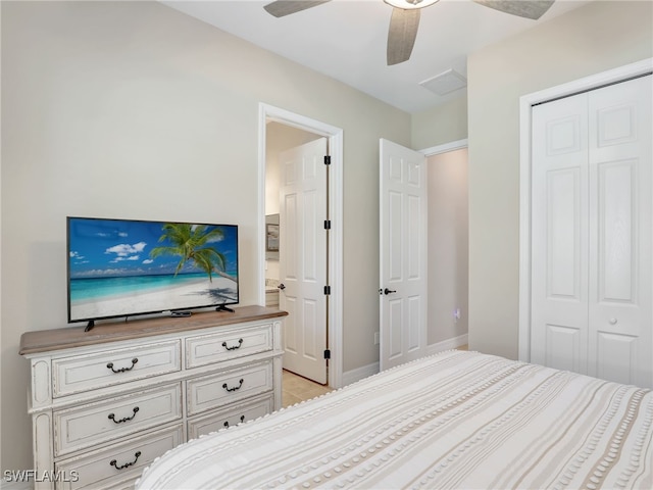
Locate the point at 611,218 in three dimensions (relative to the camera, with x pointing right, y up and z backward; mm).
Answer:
(1767, 161, -2191)

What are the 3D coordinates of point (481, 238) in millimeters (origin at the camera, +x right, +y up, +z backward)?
(1222, 52, -2797)

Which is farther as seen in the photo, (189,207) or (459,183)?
(459,183)

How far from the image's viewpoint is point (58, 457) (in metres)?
1.54

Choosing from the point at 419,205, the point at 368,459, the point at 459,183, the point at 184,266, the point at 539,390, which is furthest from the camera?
the point at 459,183

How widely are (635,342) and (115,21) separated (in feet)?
11.9

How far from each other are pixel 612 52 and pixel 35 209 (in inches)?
136

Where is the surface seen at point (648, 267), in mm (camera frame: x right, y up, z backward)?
(1879, -134, -2064)

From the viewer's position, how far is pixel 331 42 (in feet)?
8.78

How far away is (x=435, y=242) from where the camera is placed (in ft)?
14.1

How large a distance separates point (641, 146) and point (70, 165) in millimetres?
3254

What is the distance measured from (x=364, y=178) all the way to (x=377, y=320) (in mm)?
1450

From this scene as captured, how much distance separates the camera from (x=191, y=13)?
2348 millimetres

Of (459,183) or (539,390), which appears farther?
(459,183)

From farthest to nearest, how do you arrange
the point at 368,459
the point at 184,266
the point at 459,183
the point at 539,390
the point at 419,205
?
the point at 459,183 > the point at 419,205 > the point at 184,266 > the point at 539,390 > the point at 368,459

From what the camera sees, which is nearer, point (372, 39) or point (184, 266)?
point (184, 266)

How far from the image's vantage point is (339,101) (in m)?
3.30

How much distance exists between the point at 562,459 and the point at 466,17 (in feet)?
8.44

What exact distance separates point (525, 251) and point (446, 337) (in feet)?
7.22

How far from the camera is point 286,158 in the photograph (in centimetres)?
379

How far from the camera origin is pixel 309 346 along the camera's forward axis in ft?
11.5

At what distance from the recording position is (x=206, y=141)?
2.44 m

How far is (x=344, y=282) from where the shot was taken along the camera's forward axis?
131 inches
